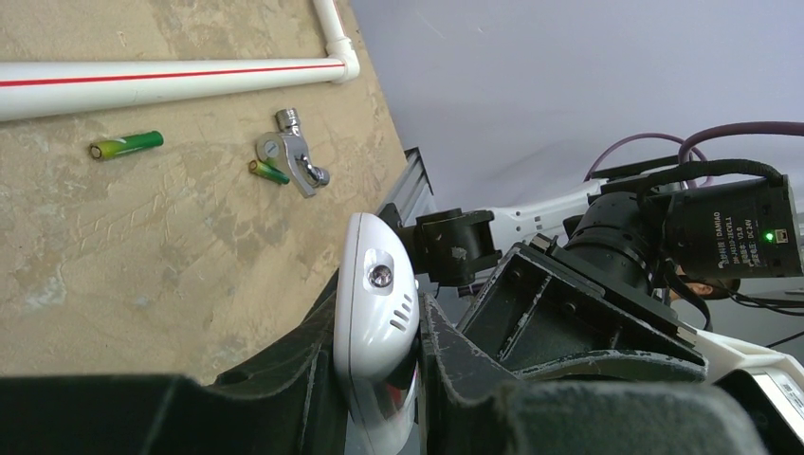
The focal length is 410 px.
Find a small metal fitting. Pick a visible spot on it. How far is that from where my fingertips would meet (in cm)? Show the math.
Where the fingertips would meet: at (386, 298), depth ~ 14.8 cm
Small metal fitting: at (292, 161), depth ~ 35.8 cm
Ahead = object depth - fingertip depth = 35.8 - 14.8 = 21.0 cm
Right of the fingertips ~ -9.4 cm
Down from the fingertips ~ -8.5 cm
Straight-line distance = sqrt(ahead**2 + right**2 + down**2) = sqrt(21.0**2 + (-9.4)**2 + (-8.5)**2) = 24.5 cm
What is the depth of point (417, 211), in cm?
70.7
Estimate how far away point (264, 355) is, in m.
0.086
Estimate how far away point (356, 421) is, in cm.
10.2
